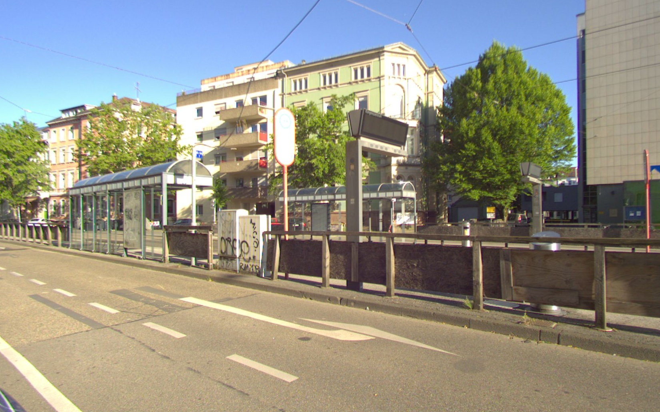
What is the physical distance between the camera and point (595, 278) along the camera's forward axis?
4693 mm

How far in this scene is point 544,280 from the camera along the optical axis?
5.03 m

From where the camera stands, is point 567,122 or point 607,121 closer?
point 567,122

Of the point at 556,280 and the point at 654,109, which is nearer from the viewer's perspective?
the point at 556,280

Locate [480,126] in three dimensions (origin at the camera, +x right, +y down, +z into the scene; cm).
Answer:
(1128, -580, 2991)

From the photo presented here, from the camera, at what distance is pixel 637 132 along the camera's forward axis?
31.8 m

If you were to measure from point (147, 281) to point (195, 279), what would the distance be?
103 cm

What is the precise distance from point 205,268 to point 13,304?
414cm

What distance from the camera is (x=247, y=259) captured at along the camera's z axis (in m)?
8.96

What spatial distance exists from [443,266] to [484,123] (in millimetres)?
28419

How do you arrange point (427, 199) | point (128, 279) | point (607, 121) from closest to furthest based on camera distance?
point (128, 279)
point (607, 121)
point (427, 199)

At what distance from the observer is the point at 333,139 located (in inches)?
1366

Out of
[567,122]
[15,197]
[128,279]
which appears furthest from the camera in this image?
[15,197]

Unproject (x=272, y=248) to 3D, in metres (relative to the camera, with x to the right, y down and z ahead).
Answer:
(-1.24, 0.90, 8.57)

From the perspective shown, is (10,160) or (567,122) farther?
(10,160)

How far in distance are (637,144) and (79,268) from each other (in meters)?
38.2

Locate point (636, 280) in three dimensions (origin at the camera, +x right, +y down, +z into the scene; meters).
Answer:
(3.39, 0.81, 4.42)

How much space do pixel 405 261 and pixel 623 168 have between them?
1362 inches

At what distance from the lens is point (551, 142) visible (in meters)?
31.1

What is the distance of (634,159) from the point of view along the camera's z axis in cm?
3195

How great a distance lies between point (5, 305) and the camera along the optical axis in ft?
22.0

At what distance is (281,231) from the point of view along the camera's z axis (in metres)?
8.25

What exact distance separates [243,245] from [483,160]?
23721 mm
